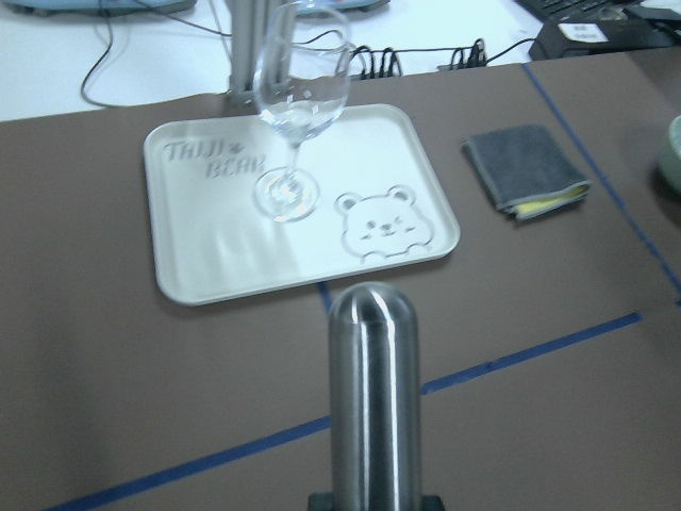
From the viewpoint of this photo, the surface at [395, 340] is 0.107 m away.
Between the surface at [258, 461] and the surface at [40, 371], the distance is 0.189 m.
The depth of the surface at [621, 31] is 0.867 m.
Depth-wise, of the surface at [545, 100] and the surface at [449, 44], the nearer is the surface at [545, 100].
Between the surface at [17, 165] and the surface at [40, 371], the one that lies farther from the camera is the surface at [17, 165].
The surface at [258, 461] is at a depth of 0.389 m.
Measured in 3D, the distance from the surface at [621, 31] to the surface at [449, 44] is 0.301 m.
